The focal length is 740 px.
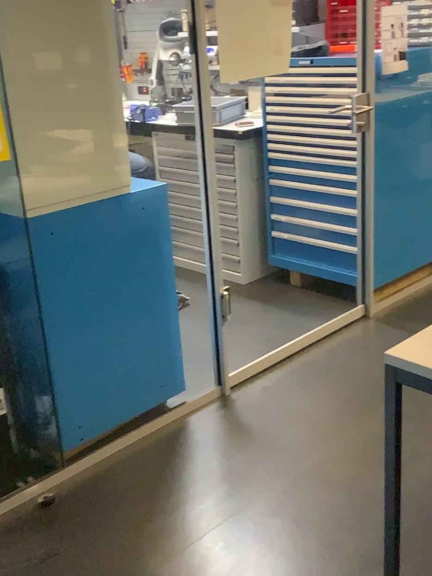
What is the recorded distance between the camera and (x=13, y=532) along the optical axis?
7.64 feet

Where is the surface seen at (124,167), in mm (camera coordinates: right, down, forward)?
(-317, -421, 2555)

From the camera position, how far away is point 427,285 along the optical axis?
4.13m

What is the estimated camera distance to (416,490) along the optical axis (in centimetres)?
237

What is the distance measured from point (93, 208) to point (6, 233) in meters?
0.31

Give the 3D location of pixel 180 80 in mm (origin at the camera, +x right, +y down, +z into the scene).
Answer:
(-216, -1268, 4458)

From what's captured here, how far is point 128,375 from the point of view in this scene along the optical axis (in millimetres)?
2764

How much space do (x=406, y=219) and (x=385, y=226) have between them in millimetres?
208

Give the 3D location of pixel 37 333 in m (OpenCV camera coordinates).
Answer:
(-0.61, 0.16, 2.53)

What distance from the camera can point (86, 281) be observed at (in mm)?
2535

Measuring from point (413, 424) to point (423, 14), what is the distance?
205 centimetres

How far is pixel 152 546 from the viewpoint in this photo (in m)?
2.22

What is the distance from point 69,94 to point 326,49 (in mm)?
2242

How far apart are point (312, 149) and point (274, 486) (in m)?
1.94

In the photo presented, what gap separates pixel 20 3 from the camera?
2.13 meters

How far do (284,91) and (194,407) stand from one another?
1.79 m

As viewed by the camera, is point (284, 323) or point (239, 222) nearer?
point (284, 323)

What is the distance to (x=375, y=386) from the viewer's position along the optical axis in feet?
10.1

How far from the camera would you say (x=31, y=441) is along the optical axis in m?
2.67
